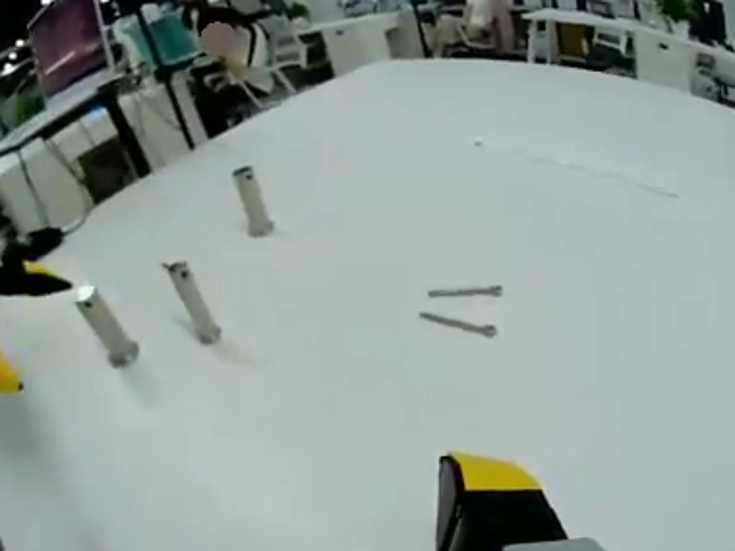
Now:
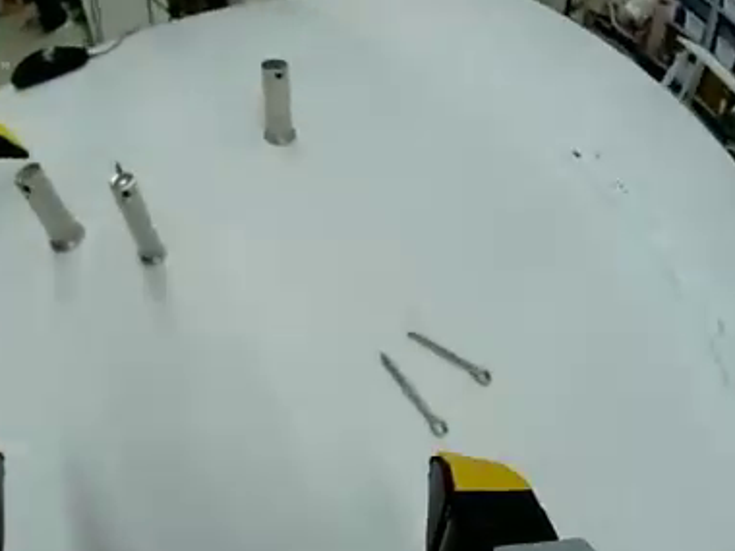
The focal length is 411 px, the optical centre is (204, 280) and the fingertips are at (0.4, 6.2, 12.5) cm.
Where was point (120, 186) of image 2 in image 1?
[178, 268]
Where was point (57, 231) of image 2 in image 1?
[116, 345]
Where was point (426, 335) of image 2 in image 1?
[443, 289]
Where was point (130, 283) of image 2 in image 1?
[203, 361]
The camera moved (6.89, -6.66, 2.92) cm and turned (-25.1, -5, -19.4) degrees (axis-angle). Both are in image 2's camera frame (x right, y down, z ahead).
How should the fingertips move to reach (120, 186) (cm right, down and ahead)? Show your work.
In image 1: (178, 268)
Lens distortion: small
Without the rotation = (178, 268) rotated by (25.1, 5, 19.4) degrees = (252, 74)
Shift in x = 252 - 120 = 132 px
Pixels from centre = 252 - 204 = 48 px
Depth = (focal length · move right - pixels from centre · move ahead) / shift = (411 · 6.89 - 48 · 2.92) / 132 = (2831.79 - 140.16) / 132 = 2691.63 / 132 = 20.4 cm
Right of the camera ≈ -4.3 cm
Down from the camera ≈ -4.8 cm
Offset = (right, down, depth) - fingertips = (-4.3, -4.8, 20.4) - (0.4, 6.2, 12.5) = (-4.7, -11.0, 7.9) cm
If I closed now, would that point be between the fingertips? no
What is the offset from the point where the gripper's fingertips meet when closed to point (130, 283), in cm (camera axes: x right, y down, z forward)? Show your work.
In image 1: (203, 361)
Lens distortion: small
Without the rotation = (203, 361) rotated by (25.1, 5, 19.4) degrees = (243, 182)
Shift in x = 243 - 130 = 113 px
Pixels from centre = 243 - 204 = 39 px
Depth = (focal length · move right - pixels from centre · move ahead) / shift = (411 · 6.89 - 39 · 2.92) / 113 = (2831.79 - 113.88) / 113 = 2717.91 / 113 = 24.1 cm
Right of the camera = (x - centre x) · depth / focal length = (130 - 204) · 24.1 / 411 = -4.3 cm
Down from the camera = (y - centre y) · depth / focal length = (283 - 280) · 24.1 / 411 = 0.2 cm
Offset = (right, down, depth) - fingertips = (-4.3, 0.2, 24.1) - (0.4, 6.2, 12.5) = (-4.7, -6.0, 11.6) cm
If I closed now, would that point be between the fingertips? no
